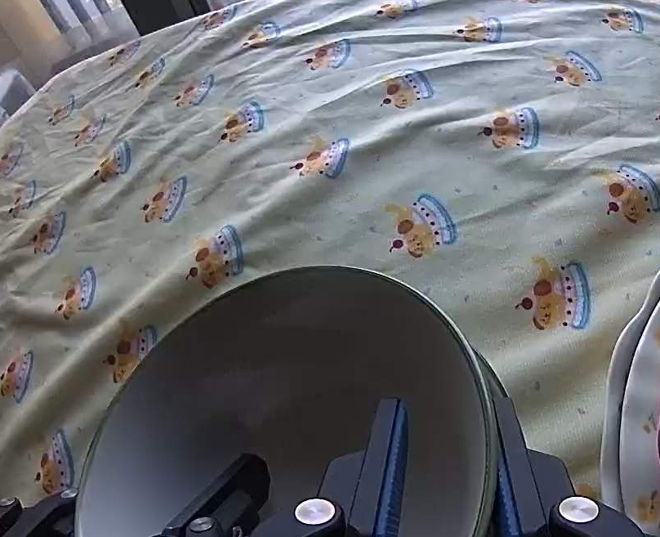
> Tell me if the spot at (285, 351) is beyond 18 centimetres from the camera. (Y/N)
N.
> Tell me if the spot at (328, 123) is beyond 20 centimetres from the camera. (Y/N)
Y.
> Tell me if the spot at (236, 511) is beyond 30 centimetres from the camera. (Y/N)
N.
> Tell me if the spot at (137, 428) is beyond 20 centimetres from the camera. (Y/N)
N.
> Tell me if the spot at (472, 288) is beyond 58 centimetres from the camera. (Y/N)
N.
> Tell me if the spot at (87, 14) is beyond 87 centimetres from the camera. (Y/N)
Y.
